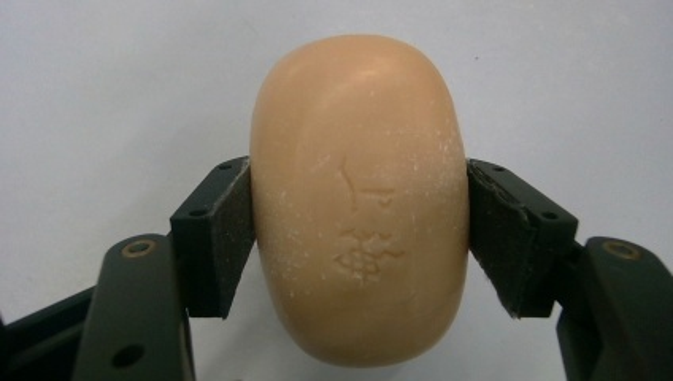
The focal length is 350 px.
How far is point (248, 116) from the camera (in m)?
0.15
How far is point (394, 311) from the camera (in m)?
0.09
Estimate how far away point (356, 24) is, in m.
0.16
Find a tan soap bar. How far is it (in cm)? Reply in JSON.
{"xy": [357, 156], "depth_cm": 8.1}
